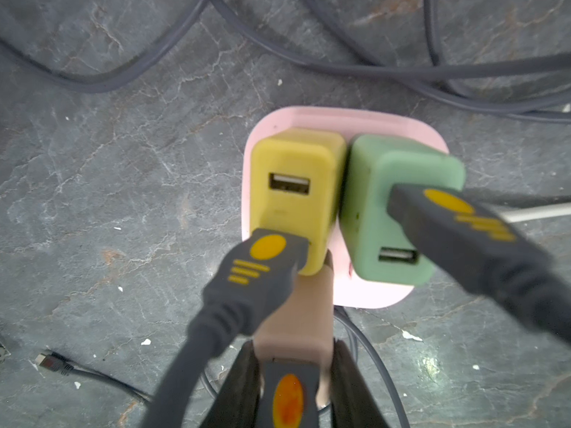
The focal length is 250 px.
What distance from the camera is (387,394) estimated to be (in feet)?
0.659

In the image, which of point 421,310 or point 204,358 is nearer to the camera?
point 204,358

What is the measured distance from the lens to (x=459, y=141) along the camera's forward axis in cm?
12.8

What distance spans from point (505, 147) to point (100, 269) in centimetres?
28.4

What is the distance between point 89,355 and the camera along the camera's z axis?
242 millimetres

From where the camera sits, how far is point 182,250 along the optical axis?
0.181 meters

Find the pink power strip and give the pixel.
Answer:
(368,121)

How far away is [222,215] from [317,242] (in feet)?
0.330

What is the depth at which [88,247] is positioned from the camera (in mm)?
194

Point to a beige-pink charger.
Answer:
(303, 310)

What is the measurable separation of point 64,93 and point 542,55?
0.258 metres

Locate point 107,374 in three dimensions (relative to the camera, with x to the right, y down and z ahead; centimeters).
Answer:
(-17.6, 14.8, 24.9)

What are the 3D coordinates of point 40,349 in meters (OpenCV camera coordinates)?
(-0.242, 0.125, 0.251)

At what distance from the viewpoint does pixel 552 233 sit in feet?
0.447

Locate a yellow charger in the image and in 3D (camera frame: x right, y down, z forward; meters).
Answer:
(292,162), at (0.002, -0.015, 0.075)

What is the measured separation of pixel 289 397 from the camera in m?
0.066

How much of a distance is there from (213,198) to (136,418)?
265 mm

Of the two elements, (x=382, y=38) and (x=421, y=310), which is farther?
(x=421, y=310)

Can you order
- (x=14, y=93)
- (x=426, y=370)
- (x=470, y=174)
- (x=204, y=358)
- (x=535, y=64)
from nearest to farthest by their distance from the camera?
(x=204, y=358) < (x=535, y=64) < (x=470, y=174) < (x=14, y=93) < (x=426, y=370)

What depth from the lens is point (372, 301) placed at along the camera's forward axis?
0.447ft

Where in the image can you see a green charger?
(397,167)
